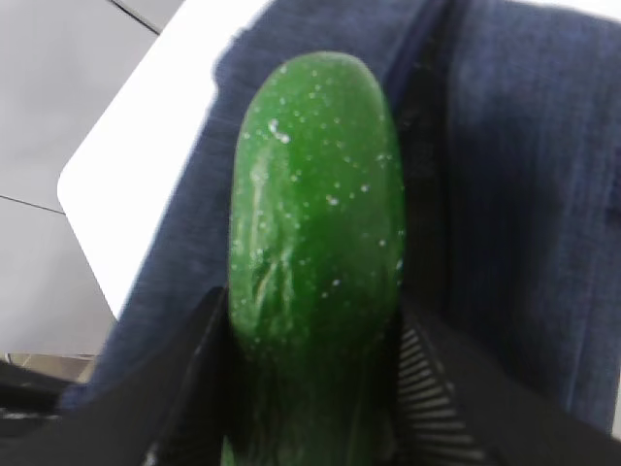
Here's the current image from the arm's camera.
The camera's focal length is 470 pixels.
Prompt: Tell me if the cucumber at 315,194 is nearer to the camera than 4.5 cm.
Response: no

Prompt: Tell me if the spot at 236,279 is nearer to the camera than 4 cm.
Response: no

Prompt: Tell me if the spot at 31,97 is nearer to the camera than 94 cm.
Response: yes

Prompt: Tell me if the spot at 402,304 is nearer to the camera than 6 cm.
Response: no

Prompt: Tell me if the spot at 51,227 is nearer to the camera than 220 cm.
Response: yes

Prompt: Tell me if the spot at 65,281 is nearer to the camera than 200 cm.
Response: yes

